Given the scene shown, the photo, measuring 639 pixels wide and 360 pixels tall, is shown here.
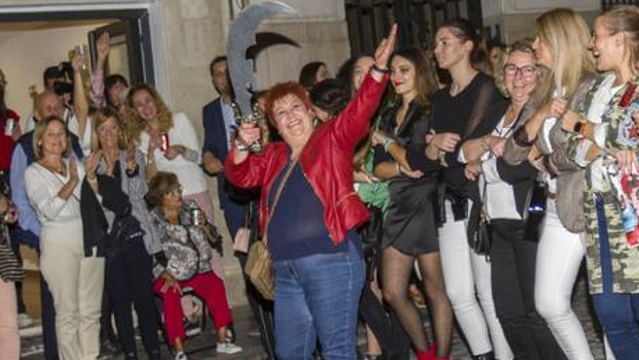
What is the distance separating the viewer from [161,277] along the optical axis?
9.30 m

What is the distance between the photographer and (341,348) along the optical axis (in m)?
6.03

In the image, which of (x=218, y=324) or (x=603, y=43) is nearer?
(x=603, y=43)

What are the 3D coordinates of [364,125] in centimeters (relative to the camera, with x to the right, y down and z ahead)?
(23, -28, 598)

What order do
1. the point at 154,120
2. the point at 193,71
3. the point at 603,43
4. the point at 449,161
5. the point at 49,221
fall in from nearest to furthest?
the point at 603,43
the point at 449,161
the point at 49,221
the point at 154,120
the point at 193,71

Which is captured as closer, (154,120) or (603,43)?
(603,43)

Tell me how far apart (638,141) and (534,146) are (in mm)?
837

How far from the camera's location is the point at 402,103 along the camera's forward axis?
7615mm

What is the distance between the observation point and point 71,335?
28.4 feet

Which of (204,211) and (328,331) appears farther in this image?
(204,211)

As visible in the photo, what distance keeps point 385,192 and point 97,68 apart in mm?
3820

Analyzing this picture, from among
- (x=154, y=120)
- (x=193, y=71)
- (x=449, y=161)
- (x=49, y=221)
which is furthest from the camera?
(x=193, y=71)

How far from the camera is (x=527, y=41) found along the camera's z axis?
6700 mm

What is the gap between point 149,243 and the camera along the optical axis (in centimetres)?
922

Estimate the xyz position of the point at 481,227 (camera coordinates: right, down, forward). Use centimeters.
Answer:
(92, 27, 671)

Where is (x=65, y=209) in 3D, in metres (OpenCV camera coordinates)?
(-1.83, 0.21, 8.57)

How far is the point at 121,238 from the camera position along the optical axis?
8952 millimetres

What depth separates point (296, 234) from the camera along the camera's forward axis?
6.01 m

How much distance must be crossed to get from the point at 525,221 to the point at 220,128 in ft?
14.9

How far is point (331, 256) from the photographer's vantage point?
599cm

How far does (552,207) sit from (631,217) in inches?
26.9

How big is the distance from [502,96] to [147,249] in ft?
11.4

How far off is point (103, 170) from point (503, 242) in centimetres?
362
